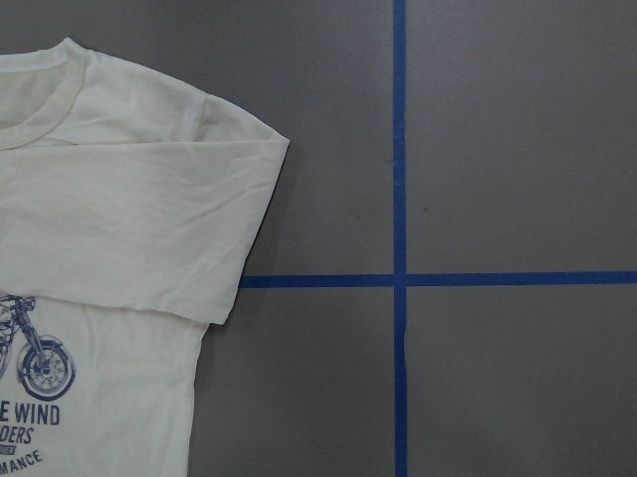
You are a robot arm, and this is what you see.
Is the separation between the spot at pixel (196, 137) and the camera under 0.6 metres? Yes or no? yes
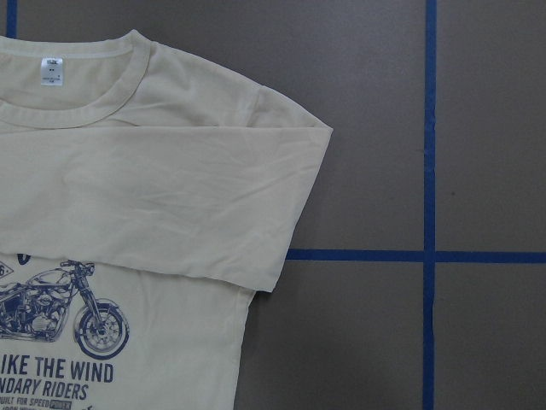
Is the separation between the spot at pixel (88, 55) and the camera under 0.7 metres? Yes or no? yes
